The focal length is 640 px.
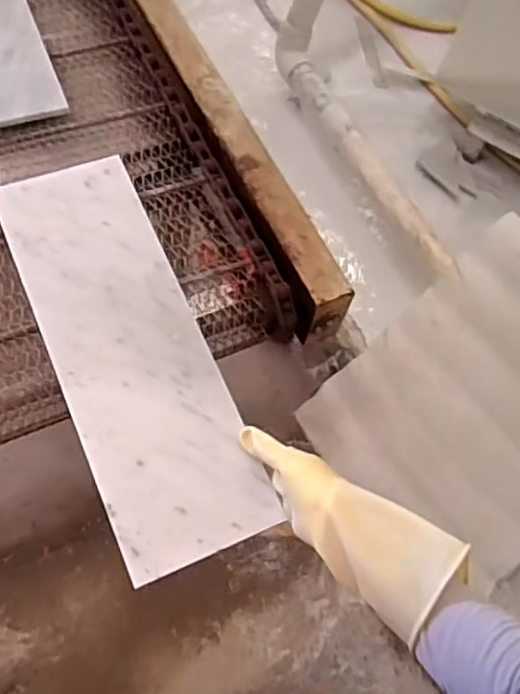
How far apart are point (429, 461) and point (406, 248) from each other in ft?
2.113

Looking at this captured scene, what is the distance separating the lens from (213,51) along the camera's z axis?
2.384 m

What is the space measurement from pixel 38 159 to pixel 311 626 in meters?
1.001

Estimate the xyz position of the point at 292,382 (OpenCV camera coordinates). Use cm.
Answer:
(8.0, 9.0, 159.7)

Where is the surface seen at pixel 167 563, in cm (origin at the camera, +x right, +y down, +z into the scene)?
(-8.5, 20.0, 58.0)

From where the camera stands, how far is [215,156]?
2.700ft

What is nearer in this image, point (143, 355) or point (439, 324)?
point (143, 355)

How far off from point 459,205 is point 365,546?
5.580ft

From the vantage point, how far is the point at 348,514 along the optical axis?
0.524 m

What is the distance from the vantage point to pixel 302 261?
0.748 meters

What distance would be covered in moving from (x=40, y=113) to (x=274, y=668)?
3.410ft

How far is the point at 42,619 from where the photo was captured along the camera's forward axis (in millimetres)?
1205

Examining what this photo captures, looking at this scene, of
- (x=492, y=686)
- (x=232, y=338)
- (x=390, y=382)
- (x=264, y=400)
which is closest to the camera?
(x=492, y=686)

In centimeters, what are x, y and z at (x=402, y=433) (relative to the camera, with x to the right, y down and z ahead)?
(29.7, 18.1, 133.7)

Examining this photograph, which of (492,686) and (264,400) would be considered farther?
(264,400)

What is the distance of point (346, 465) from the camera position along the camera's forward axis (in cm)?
129.6

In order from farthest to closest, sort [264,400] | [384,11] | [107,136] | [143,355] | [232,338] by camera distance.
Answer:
[384,11]
[264,400]
[107,136]
[232,338]
[143,355]

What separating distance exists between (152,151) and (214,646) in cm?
92.5

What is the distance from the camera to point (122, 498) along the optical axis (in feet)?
1.959

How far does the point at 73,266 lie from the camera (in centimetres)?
70.3

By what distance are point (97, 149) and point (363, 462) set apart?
2.645 feet

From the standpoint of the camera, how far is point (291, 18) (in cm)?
209.8

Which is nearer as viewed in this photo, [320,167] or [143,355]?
[143,355]
